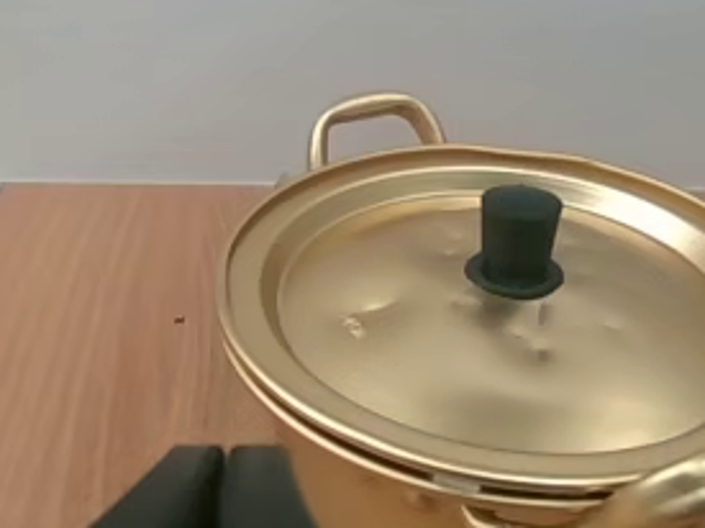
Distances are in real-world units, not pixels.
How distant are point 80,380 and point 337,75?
0.193m

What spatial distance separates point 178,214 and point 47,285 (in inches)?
3.10

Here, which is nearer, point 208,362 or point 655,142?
point 208,362

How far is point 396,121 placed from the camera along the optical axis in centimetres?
48.3

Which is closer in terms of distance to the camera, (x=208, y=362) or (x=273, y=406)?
(x=273, y=406)

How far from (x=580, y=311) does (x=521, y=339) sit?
0.073ft

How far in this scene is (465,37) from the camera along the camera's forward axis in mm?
462

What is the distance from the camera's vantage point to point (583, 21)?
0.460 metres

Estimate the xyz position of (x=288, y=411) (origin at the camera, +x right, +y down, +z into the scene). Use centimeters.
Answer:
(-1.6, 3.7, 24.9)

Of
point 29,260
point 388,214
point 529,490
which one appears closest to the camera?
point 529,490

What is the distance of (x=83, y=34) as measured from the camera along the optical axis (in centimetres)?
45.6

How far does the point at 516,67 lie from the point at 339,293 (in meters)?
0.224

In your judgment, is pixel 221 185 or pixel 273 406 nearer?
pixel 273 406

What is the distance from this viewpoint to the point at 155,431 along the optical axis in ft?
1.127

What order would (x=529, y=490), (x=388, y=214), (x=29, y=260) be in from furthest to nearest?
(x=29, y=260) > (x=388, y=214) > (x=529, y=490)

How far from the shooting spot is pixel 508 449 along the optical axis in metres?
0.236

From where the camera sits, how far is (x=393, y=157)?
355 millimetres

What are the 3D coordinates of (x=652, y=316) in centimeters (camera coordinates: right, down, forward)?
(8.3, 1.5, 27.9)

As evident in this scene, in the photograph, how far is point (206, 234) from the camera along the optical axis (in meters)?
0.457

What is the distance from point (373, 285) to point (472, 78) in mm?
214

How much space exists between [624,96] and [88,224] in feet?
0.863

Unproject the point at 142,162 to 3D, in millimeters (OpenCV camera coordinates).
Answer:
(-105, -51, 493)

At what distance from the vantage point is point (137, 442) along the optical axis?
1.110 ft
